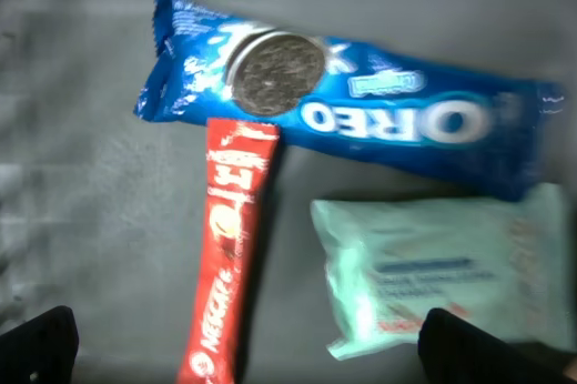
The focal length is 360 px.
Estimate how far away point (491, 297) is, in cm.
17.8
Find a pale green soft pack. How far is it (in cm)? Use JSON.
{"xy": [443, 272], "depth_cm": 17.8}
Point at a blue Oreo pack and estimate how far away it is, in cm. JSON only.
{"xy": [388, 111], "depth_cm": 16.9}
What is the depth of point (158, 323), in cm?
21.4
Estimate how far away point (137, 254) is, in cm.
20.9
